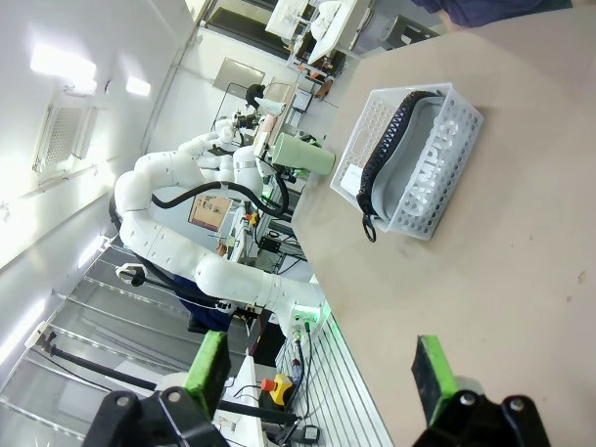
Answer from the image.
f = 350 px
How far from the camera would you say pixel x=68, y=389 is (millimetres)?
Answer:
2458 millimetres or so.
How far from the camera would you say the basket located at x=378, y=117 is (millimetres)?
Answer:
678 millimetres or so.
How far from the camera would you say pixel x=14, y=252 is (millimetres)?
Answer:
2090 millimetres or so.
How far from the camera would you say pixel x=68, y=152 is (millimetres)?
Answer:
2621 millimetres or so.
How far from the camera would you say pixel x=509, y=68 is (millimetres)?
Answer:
386 millimetres or so.
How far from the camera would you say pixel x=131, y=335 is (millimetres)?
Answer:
3357 millimetres or so.
